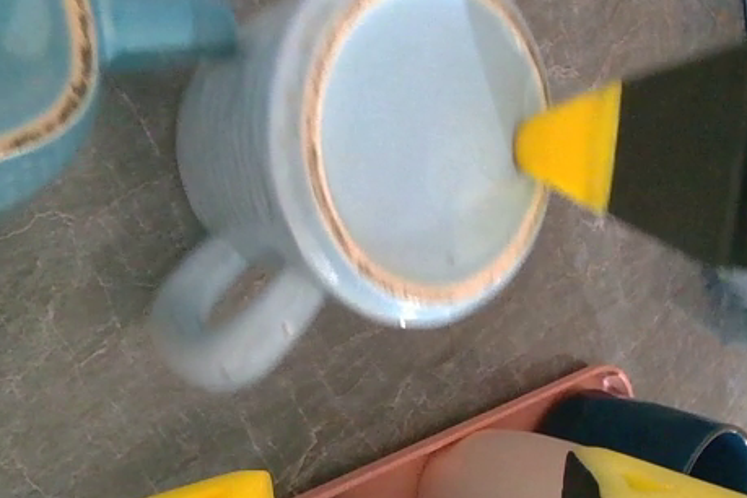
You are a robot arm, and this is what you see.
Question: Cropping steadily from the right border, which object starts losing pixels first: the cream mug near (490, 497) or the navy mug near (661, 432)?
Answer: the navy mug

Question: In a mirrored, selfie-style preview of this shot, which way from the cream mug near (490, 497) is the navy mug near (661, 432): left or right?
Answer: left

